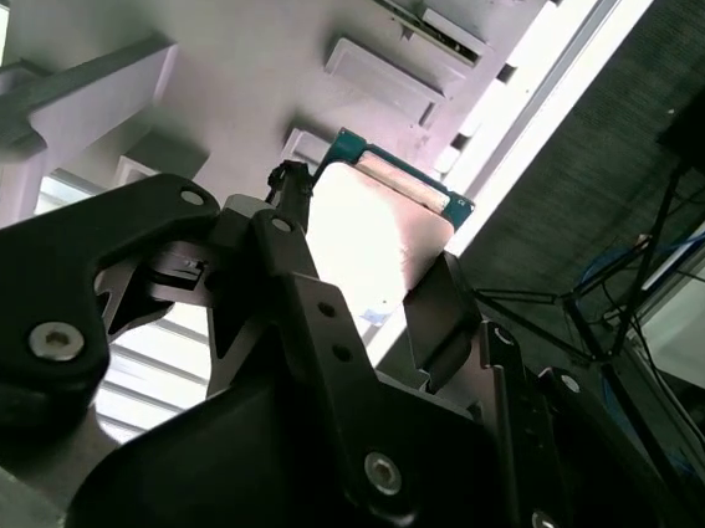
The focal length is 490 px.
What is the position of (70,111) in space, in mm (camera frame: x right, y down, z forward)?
(-91, -50, 155)

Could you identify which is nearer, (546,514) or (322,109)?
(546,514)

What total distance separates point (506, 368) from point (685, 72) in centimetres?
120.6

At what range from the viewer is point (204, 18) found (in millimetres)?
226

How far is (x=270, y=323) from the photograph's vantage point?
9.0 centimetres

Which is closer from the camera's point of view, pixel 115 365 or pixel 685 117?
pixel 115 365

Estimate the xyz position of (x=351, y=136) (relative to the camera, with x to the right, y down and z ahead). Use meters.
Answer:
(0.000, -0.035, 0.135)

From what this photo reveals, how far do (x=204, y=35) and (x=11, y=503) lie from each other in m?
0.223

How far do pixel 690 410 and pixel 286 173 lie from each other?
1.787 meters

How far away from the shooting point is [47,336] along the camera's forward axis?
2.48 inches

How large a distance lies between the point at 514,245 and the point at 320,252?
3.908 feet

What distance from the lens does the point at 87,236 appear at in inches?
3.21

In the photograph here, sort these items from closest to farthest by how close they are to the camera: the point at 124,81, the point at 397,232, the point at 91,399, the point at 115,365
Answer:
the point at 91,399
the point at 397,232
the point at 124,81
the point at 115,365

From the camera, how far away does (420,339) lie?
0.145 meters

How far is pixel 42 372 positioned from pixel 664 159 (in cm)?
133.3

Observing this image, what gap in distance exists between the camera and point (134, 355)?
0.351m

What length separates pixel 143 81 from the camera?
214 mm

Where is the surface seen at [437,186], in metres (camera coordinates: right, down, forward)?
(0.024, -0.022, 0.143)

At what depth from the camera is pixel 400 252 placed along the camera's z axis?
5.86 inches

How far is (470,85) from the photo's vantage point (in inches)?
9.47

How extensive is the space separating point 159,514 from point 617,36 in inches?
10.65

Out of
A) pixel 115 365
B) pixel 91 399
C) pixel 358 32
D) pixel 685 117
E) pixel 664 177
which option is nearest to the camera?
pixel 91 399
